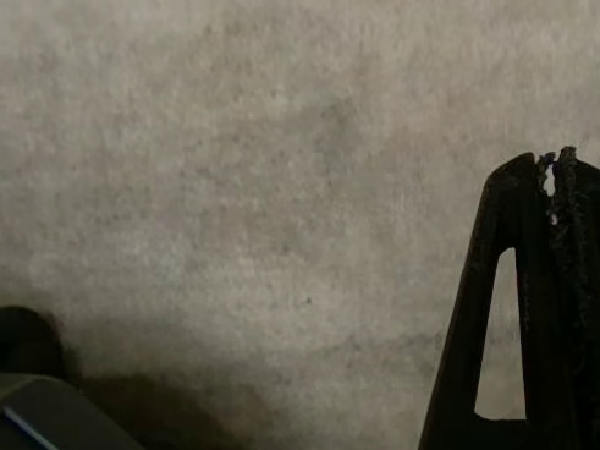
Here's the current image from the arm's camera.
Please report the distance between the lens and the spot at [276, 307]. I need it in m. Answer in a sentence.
The spot at [276, 307] appears at a camera distance of 0.535 m.

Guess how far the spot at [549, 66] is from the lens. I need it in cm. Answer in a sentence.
The spot at [549, 66] appears at a camera distance of 47.4 cm.

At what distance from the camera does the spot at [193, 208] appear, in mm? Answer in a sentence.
The camera sees the spot at [193, 208] at a depth of 539 mm.

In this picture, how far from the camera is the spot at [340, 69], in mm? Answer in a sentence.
The distance from the camera to the spot at [340, 69] is 506 mm.

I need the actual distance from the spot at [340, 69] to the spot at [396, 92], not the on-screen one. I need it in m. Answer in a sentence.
The vector from the spot at [340, 69] to the spot at [396, 92] has a length of 0.038 m.

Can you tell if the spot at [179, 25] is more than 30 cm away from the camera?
Yes

